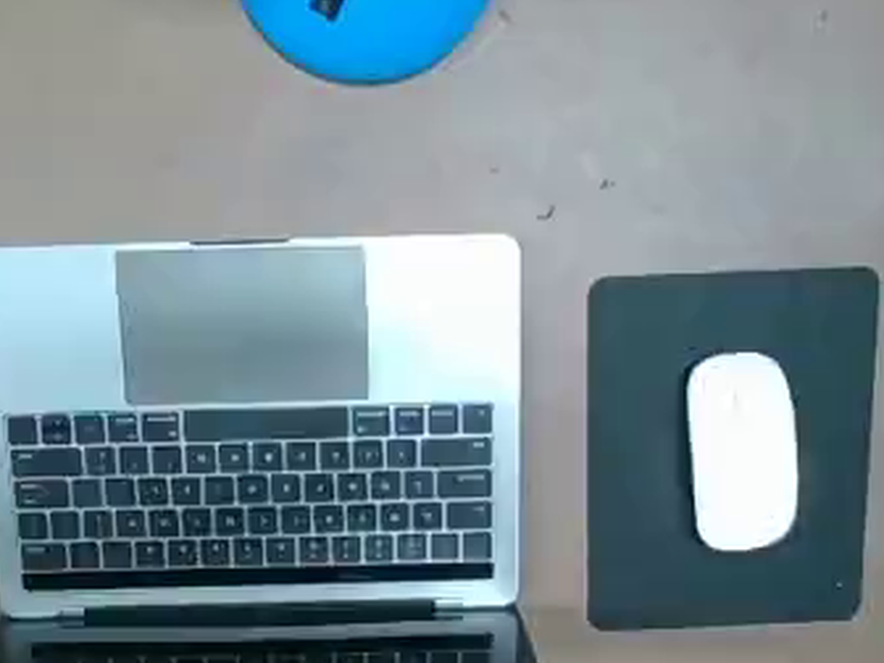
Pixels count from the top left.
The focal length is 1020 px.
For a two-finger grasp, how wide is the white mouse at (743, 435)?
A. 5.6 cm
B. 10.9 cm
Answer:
A
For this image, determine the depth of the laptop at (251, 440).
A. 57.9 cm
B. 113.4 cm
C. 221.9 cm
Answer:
A
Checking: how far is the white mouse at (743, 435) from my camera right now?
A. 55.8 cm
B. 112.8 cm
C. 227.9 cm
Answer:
A
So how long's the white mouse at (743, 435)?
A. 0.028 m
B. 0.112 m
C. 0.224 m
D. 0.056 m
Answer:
B
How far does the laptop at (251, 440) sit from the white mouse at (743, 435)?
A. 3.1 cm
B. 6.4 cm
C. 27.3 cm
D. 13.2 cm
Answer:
C
